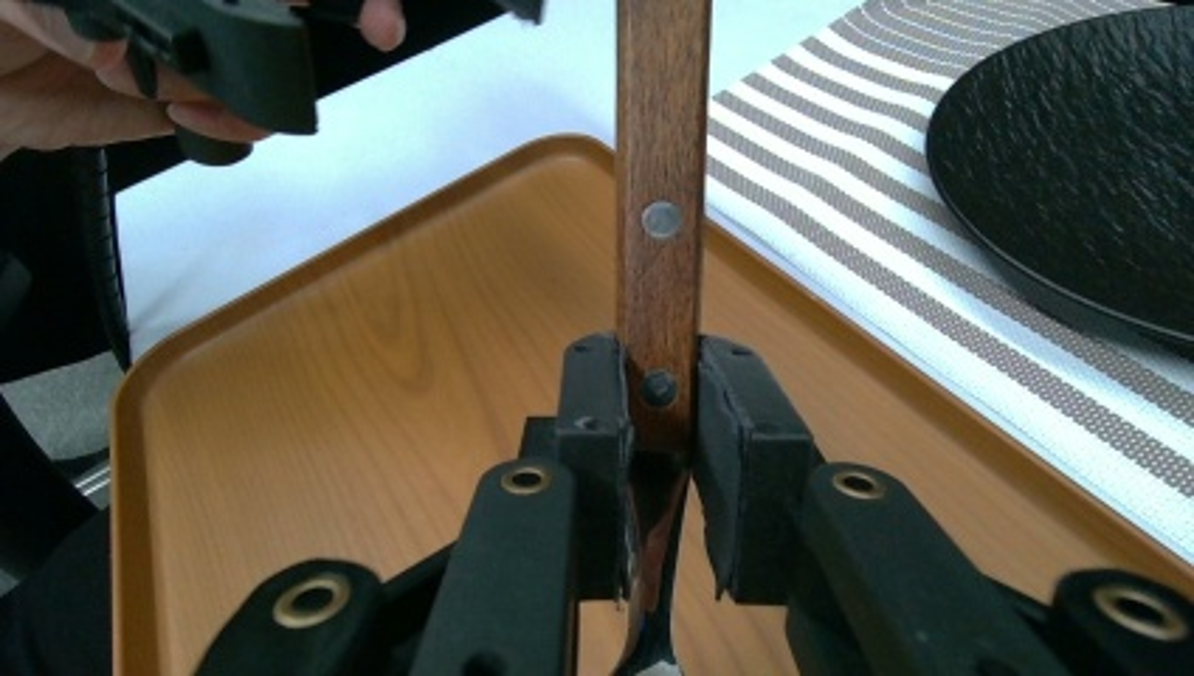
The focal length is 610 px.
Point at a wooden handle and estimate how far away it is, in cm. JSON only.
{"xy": [668, 266], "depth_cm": 8.3}
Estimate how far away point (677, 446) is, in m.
0.089
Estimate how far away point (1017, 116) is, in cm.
27.2
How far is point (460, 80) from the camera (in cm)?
44.7
